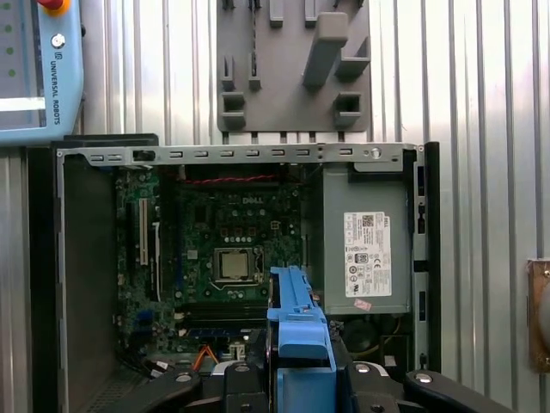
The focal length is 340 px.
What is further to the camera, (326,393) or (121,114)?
(121,114)

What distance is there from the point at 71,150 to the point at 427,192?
0.316 m

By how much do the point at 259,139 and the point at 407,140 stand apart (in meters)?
0.205

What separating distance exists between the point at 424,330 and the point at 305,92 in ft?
1.063

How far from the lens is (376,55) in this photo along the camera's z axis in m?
0.469

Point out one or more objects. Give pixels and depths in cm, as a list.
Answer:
- grey power-supply box (365, 249): 31.2 cm
- disk (296, 323): 13.7 cm

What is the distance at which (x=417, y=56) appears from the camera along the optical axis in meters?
0.470

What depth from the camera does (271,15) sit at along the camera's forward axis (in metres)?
0.447

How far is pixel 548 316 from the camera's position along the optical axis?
45.1 cm

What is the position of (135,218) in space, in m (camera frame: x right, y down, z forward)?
(-0.181, 0.009, 0.444)

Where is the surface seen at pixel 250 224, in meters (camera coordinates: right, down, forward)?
(-0.031, 0.017, 0.450)

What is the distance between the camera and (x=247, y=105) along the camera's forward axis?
1.500 feet

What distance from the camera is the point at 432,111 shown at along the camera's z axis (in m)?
0.469

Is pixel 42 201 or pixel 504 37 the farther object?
pixel 504 37

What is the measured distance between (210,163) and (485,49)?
435 millimetres

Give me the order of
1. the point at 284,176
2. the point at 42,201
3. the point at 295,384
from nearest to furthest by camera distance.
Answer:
the point at 295,384 → the point at 42,201 → the point at 284,176

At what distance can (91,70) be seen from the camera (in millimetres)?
460

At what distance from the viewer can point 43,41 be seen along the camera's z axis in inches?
16.49
